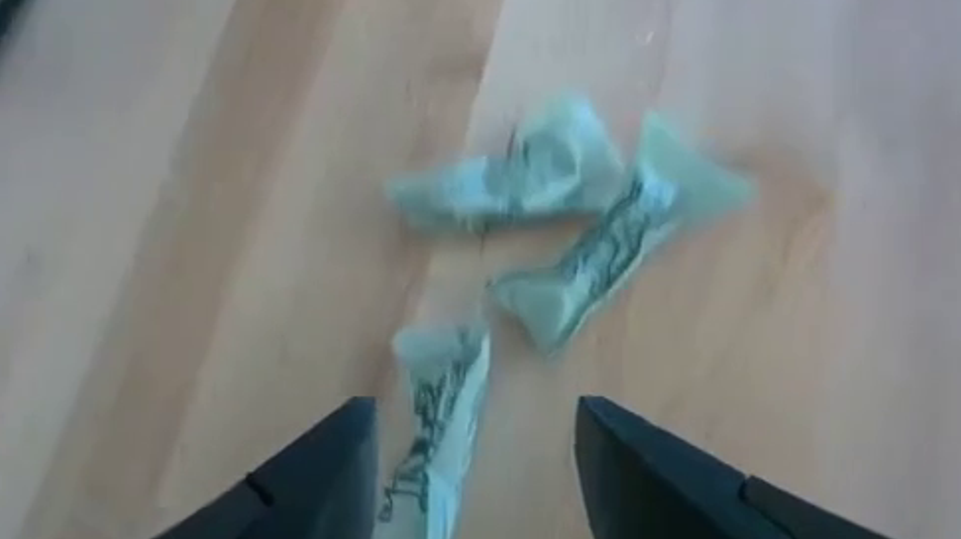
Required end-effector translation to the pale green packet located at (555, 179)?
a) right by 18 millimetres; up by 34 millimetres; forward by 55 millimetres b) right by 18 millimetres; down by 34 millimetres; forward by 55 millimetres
a)
